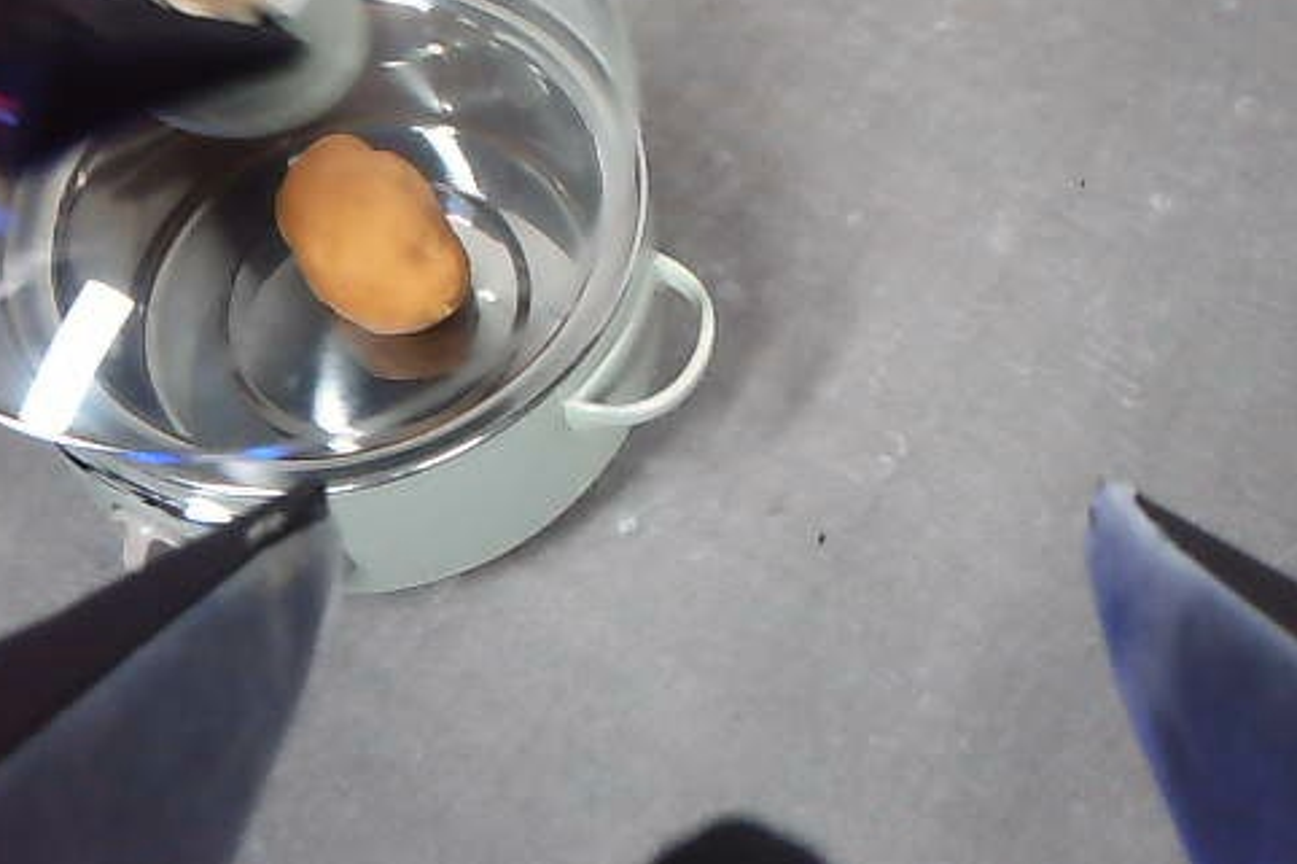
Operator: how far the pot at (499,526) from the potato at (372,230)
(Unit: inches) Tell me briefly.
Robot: Going straight from the pot at (499,526) to the potato at (372,230) covers 5.0 in.
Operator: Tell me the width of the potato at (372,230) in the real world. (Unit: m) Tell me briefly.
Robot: The potato at (372,230) has a width of 0.059 m.
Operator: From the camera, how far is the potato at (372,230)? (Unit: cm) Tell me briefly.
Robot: In this image, the depth of the potato at (372,230) is roughly 48.0 cm.
